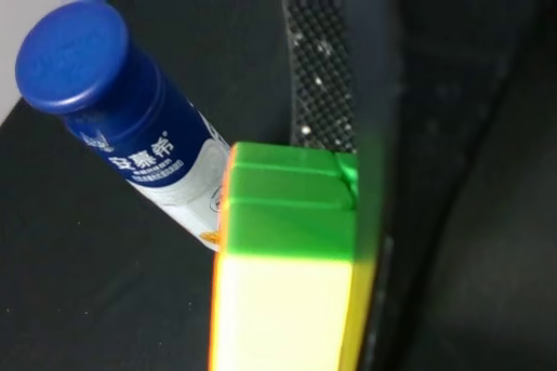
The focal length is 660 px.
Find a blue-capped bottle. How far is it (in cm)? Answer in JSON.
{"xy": [81, 70], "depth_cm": 24.2}
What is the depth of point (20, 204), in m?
0.47
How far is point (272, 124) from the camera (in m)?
0.44
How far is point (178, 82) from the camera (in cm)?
47.2
